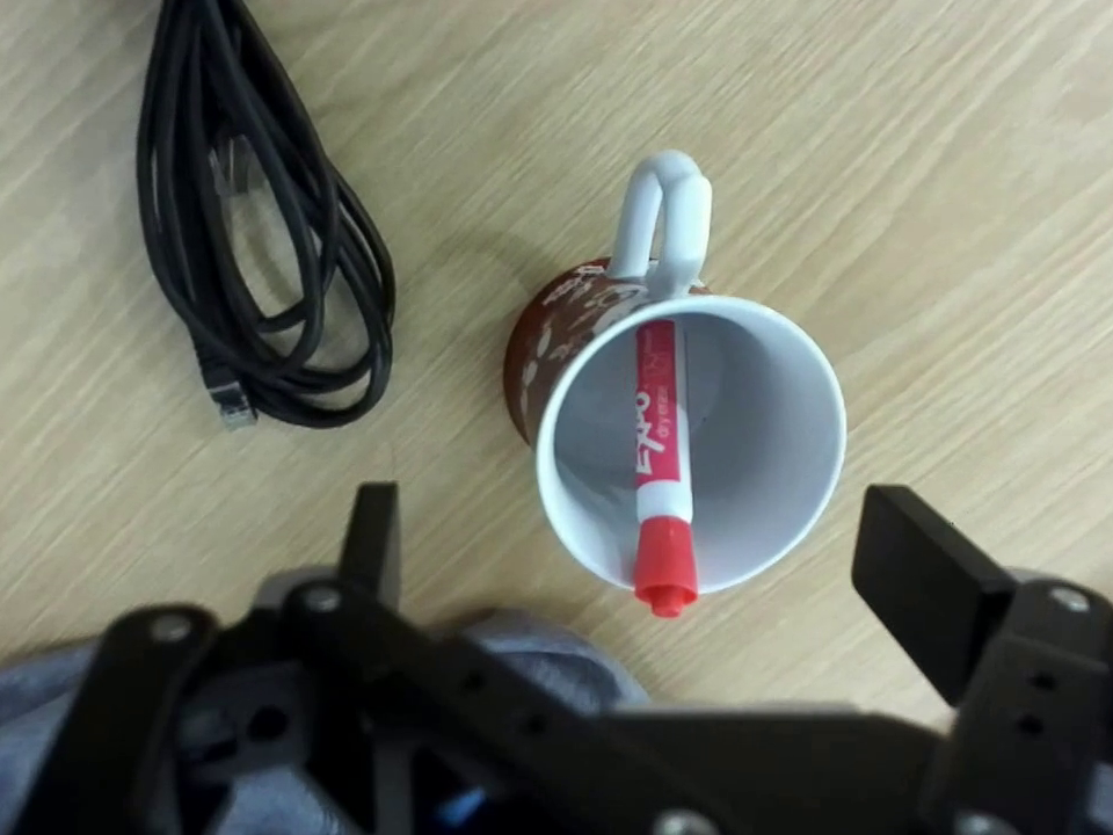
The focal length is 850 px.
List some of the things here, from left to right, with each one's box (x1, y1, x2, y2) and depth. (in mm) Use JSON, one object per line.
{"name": "black USB cable", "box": [137, 0, 395, 428], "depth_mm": 244}
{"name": "white and brown mug", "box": [503, 151, 846, 594], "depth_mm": 291}
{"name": "red dry erase marker", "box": [634, 320, 698, 618], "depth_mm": 241}

